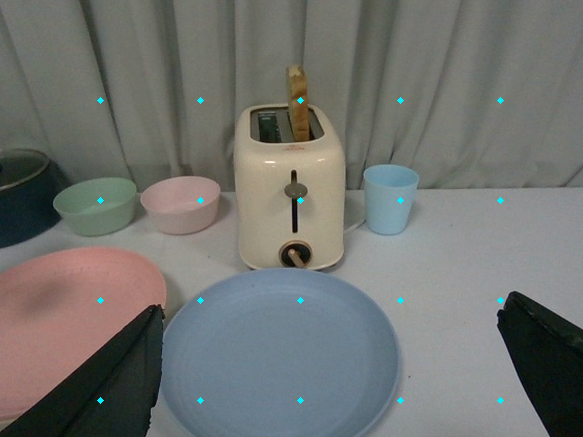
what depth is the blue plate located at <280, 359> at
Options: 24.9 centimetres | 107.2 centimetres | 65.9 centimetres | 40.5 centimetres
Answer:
40.5 centimetres
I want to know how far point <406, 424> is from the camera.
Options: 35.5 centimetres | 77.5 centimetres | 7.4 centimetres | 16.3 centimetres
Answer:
35.5 centimetres
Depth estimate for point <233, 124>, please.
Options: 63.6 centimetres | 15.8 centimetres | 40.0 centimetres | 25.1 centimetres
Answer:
63.6 centimetres
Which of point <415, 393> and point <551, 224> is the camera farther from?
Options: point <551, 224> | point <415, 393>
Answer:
point <551, 224>
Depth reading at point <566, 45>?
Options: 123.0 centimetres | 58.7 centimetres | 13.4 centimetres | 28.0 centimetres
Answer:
58.7 centimetres
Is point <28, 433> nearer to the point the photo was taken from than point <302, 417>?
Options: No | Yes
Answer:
Yes
